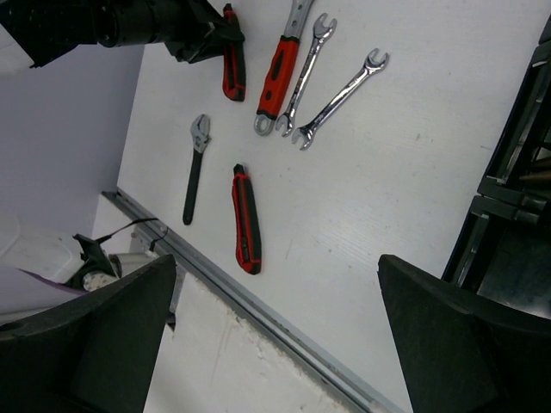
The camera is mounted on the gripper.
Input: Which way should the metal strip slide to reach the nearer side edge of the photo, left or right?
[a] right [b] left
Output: a
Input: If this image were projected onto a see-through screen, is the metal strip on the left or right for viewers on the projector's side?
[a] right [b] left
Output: a
